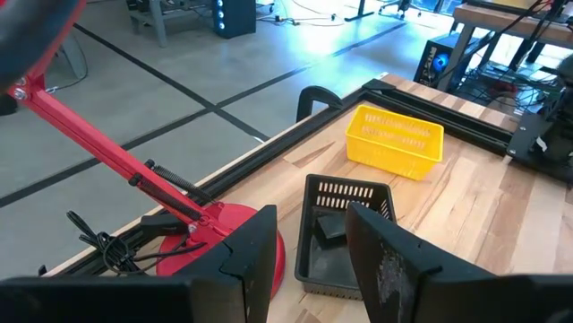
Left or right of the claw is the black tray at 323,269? right
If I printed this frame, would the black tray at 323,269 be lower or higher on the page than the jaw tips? lower
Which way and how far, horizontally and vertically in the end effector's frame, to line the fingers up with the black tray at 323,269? 0.031 metres to the right, 0.181 metres down
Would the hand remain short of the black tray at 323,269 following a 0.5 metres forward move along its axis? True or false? false
